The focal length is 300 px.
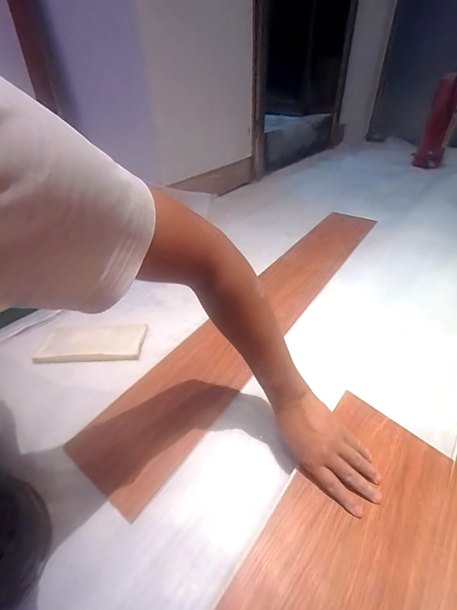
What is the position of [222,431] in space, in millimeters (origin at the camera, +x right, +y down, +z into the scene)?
(-10, 215, 503)

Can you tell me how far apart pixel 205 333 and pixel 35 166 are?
0.540m

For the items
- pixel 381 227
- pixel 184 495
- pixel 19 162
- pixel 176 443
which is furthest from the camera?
pixel 381 227

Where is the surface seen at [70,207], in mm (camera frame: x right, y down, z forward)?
(-107, -65, 199)

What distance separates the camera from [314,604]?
33.7 cm

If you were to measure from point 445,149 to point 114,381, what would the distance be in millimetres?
1771

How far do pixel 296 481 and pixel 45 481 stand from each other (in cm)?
38.3

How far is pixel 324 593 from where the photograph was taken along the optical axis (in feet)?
1.128

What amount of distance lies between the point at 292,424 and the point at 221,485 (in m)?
0.150

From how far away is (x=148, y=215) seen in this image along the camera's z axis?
10.19 inches

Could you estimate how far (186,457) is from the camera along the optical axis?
486 millimetres

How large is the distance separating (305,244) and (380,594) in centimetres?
85.0

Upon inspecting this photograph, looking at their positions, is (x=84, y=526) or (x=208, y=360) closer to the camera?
(x=84, y=526)

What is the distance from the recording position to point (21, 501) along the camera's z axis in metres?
0.414

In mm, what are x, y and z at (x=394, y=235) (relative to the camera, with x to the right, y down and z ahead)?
(531, -223, 945)

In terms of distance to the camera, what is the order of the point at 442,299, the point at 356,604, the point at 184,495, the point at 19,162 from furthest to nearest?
the point at 442,299 > the point at 184,495 > the point at 356,604 > the point at 19,162

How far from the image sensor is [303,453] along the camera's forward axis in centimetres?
41.4

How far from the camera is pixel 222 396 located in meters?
0.560

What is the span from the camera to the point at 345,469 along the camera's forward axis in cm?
41.0

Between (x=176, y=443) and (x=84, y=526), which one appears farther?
(x=176, y=443)

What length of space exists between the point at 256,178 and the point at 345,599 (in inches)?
59.75

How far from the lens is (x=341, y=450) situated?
0.413m
